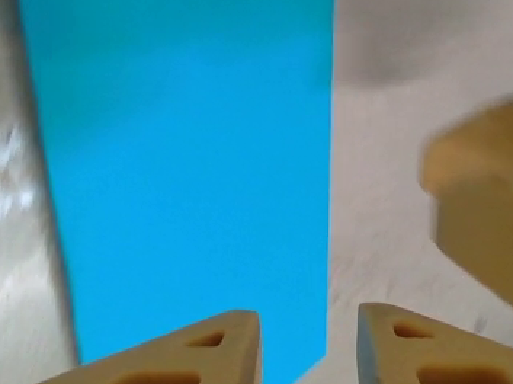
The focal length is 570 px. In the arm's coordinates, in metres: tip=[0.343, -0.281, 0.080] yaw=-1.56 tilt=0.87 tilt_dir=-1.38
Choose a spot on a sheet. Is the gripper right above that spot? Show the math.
Sheet: pixel (182, 69)
Spot straight below the gripper: (100, 215)
Error right in the picture ≈ 0.024 m
Error up in the picture ≈ 0.032 m
Picture right, in the arm's axes = (cos(yaw), sin(yaw)) = (cos(-1.56), sin(-1.56)) = (0.011, -1.000)
Picture up, in the arm's axes = (-sin(yaw), cos(yaw)) = (1.000, 0.011)
Move = error right · picture right + error up · picture up = 0.024 · (0.011, -1.000) + 0.032 · (1.000, 0.011) = (0.032, -0.024) m
Target = tip + move = (0.343, -0.281) + (0.032, -0.024) = (0.375, -0.305) m
Length of the move = √(0.032² + (-0.024)²) = 0.040 m
Lined up (within 0.02 m)? 0.040 ≥ 0.02, so no
